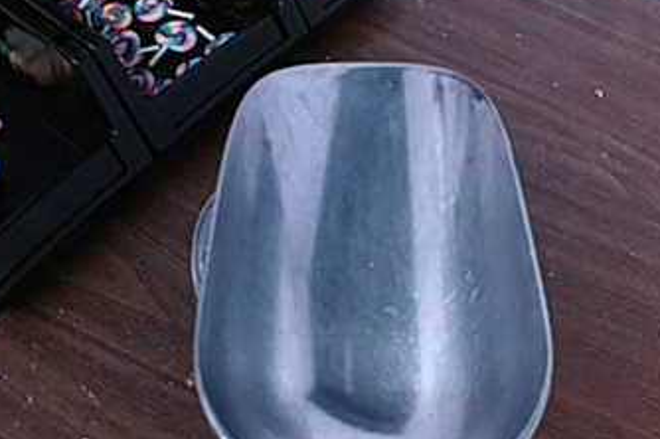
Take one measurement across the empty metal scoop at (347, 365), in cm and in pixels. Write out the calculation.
Real size ≈ 5.8 cm
Edge pixels: (196, 368), (551, 362)
Apparent size = sqrt((551 - 196)^2 + (368 - 362)^2) = 355 px
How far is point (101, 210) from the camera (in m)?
0.29
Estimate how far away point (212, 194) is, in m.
0.34
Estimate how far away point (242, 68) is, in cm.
34.9
